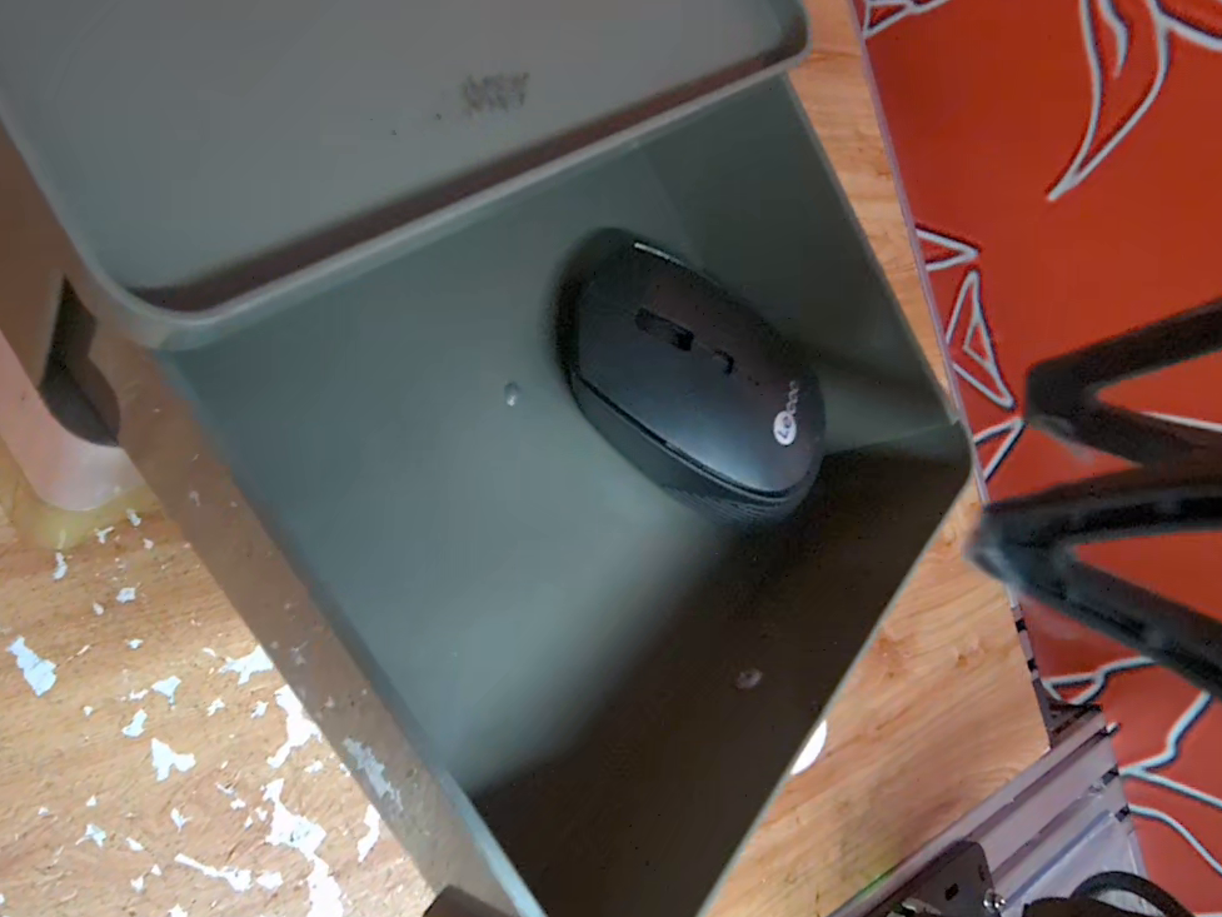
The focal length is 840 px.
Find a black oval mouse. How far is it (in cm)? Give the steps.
Location: (693, 387)
Edge pixels: (564, 297), (815, 473)
Size in pixels = √((815 - 564)² + (473 - 297)²) = 307 px
True size ≈ 9.1 cm
Distance from the camera = focal length × true size / size in pixels = 840 × 9.1 / 307 = 24.9 cm
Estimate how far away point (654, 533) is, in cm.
25.8
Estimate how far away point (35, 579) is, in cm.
29.8
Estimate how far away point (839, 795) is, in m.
0.499
